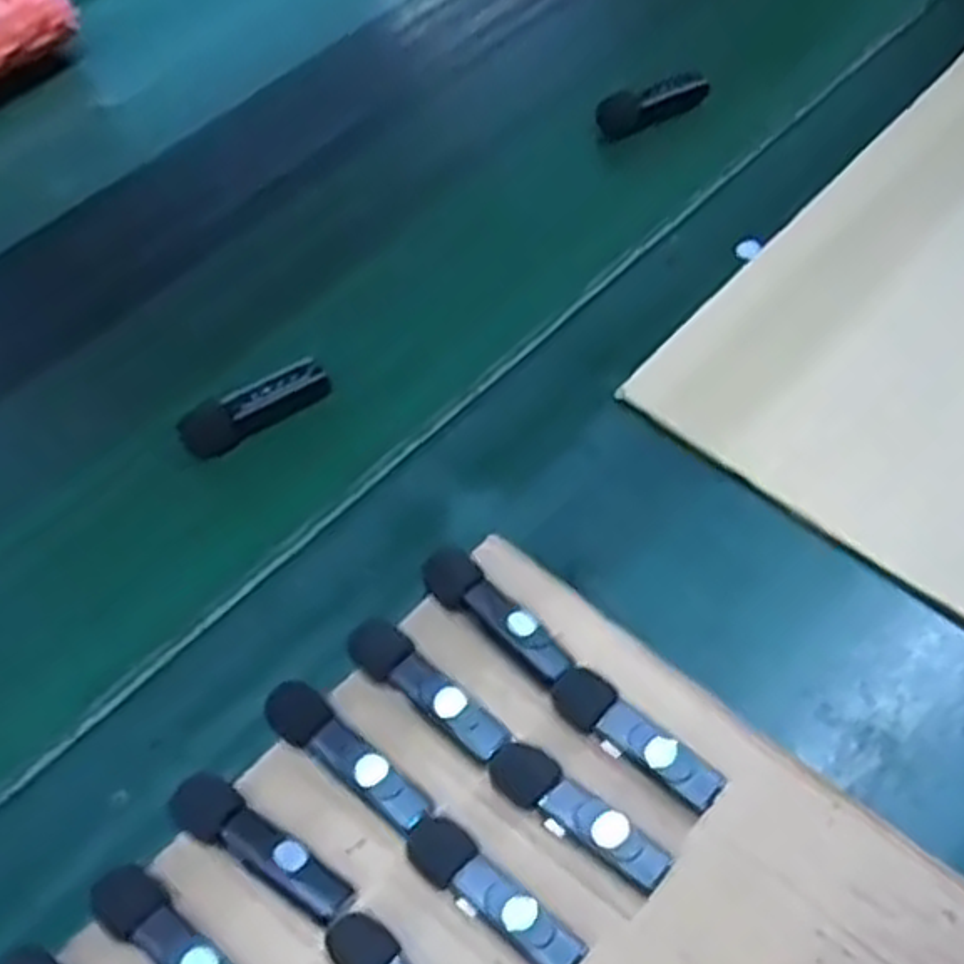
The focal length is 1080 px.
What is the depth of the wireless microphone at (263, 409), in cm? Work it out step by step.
Edge pixels: (183, 444), (323, 367)
Real span across the line of sight ≈ 6.9 cm
Apparent span = sqrt((323 - 183)^2 + (444 - 367)^2) = 160 px
Depth = focal length * real span / apparent span = 1080 * 6.9 / 160 = 46.6 cm
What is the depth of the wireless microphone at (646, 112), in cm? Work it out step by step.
Edge pixels: (596, 126), (706, 78)
Real span across the line of sight ≈ 6.4 cm
Apparent span = sqrt((706 - 596)^2 + (126 - 78)^2) = 120 px
Depth = focal length * real span / apparent span = 1080 * 6.4 / 120 = 57.6 cm
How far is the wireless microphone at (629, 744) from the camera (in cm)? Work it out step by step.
Edge pixels: (556, 678), (717, 796)
Real span across the line of sight ≈ 6.7 cm
Apparent span = sqrt((717 - 556)^2 + (796 - 678)^2) = 200 px
Depth = focal length * real span / apparent span = 1080 * 6.7 / 200 = 36.2 cm
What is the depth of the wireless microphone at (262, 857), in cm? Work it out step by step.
Edge pixels: (178, 786), (349, 906)
Real span across the line of sight ≈ 6.5 cm
Apparent span = sqrt((349 - 178)^2 + (906 - 786)^2) = 209 px
Depth = focal length * real span / apparent span = 1080 * 6.5 / 209 = 33.6 cm
